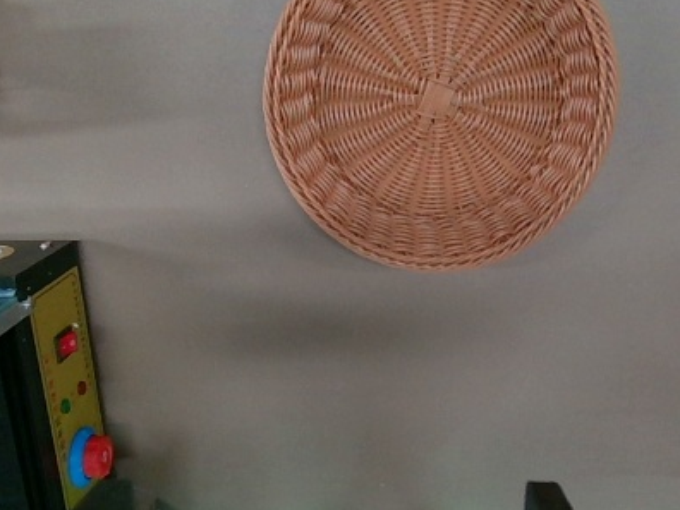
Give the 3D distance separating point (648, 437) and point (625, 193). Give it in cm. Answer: 27.2 centimetres
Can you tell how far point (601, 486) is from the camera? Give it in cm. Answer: 71.0 centimetres
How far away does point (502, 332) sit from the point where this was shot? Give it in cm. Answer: 66.7 centimetres
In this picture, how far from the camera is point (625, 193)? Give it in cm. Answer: 61.7 centimetres
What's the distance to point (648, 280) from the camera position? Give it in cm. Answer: 64.0 centimetres
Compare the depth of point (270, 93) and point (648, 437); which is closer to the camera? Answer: point (270, 93)
